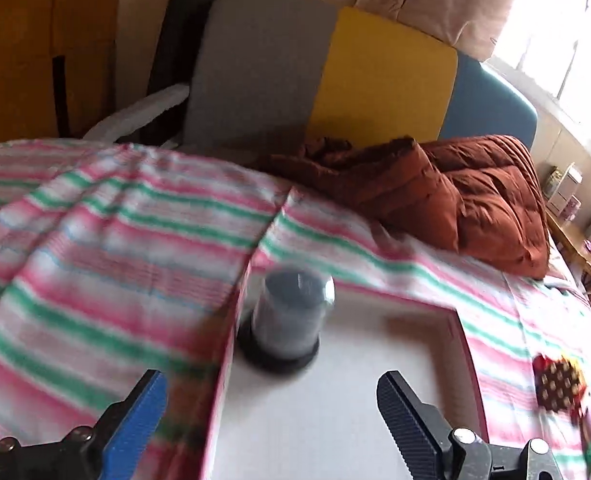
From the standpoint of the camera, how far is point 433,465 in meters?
0.056

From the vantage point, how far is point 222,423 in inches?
5.82

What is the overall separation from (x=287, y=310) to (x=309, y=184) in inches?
9.73

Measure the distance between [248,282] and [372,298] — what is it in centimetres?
9.9

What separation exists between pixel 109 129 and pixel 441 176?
601mm

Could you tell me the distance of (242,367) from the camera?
0.593 feet

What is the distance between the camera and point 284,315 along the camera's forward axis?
0.159 metres

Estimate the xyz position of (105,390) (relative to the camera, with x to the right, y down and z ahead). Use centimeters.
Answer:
(-12.5, 9.4, 14.5)

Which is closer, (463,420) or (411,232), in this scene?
(463,420)

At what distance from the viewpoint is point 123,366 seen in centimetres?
16.2

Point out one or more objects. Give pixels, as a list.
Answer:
- pink tray [226, 378]

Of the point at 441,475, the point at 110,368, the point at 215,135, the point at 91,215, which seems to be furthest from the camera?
the point at 215,135

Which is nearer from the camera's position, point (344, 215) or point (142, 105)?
point (344, 215)

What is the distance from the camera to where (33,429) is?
10.4cm

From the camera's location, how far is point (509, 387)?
0.225 m

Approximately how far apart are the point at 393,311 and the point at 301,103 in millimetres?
733

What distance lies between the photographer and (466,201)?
0.401 meters

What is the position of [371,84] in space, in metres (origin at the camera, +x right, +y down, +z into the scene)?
(0.222, -0.458, 0.754)
